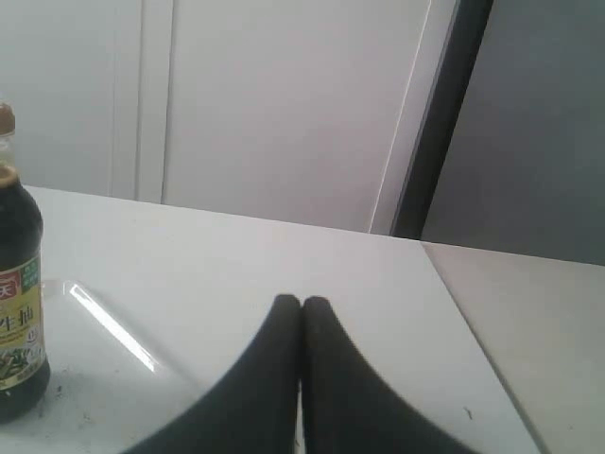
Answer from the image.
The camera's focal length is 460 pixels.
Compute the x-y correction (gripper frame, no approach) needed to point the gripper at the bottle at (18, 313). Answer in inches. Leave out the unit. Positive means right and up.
-7.4, -4.2
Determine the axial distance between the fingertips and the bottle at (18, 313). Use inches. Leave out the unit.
6.8
